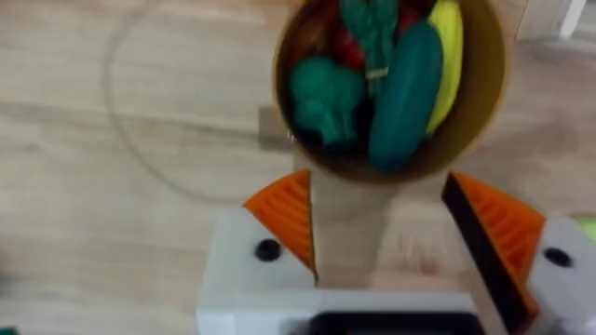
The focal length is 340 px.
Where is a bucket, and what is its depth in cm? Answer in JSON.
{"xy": [484, 103], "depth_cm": 21.2}
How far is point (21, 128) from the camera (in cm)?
31.2
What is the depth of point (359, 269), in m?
0.360
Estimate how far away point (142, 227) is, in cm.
34.6
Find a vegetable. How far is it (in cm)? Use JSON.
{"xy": [407, 93], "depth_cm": 18.4}
